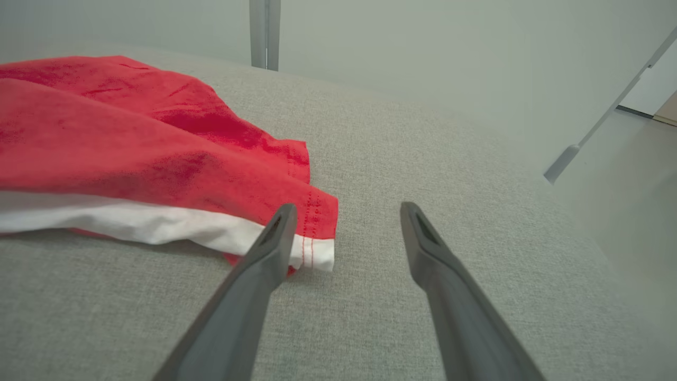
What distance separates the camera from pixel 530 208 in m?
0.273

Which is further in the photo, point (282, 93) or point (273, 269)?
point (282, 93)

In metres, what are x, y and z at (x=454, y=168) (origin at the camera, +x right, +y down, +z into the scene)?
(0.130, -0.024, 0.291)

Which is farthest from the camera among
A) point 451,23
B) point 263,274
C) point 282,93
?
point 451,23

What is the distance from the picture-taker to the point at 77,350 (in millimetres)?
113

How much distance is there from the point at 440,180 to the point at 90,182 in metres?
0.273

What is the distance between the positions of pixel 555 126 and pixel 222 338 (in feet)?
3.248

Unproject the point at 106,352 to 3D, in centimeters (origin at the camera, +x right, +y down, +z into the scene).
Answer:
(-10.9, 7.6, 11.5)

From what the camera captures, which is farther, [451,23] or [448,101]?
[448,101]

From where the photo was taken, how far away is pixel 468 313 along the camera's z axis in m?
0.064

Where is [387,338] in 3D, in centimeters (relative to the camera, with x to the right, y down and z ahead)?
(2.8, 8.5, 14.7)

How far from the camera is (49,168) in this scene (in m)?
0.130

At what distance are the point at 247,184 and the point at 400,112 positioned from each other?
0.280 meters

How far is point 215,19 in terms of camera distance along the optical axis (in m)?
0.615

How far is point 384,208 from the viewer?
0.719 feet

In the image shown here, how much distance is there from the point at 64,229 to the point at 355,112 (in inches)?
11.43

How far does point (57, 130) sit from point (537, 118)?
968 millimetres

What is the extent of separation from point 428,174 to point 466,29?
545 mm

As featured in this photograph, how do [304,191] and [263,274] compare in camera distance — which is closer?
[263,274]

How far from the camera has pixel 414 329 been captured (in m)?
0.155

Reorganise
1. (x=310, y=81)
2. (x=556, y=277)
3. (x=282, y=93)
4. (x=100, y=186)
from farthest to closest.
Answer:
(x=310, y=81), (x=282, y=93), (x=556, y=277), (x=100, y=186)

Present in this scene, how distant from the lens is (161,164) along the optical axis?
14.2 centimetres

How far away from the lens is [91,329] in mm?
119
